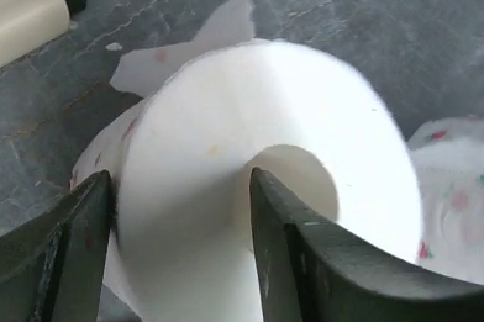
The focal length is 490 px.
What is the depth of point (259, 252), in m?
0.130
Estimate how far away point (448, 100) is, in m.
0.329
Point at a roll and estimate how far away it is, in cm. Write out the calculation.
Pixel: (279, 107)
Edges: (130, 304), (379, 98)
Size in the image = √((379 - 130)² + (304 - 98)²) = 323 px
True size ≈ 10.2 cm
Distance = focal length · true size / size in the image = 490 · 10.2 / 323 = 15.5 cm
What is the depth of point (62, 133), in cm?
24.6
